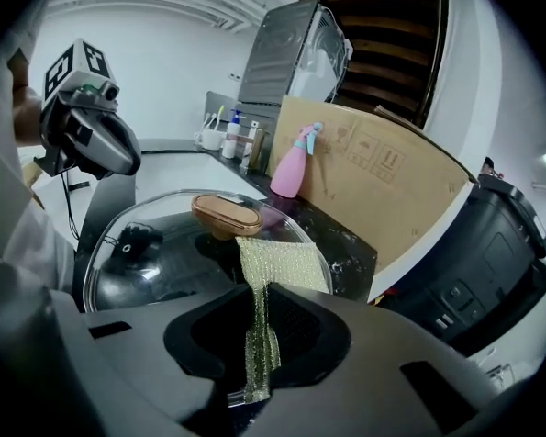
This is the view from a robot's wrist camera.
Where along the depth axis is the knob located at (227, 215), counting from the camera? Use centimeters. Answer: 12.3 cm
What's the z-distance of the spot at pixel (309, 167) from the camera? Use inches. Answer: 14.9 in
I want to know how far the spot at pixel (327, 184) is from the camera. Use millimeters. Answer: 358 mm
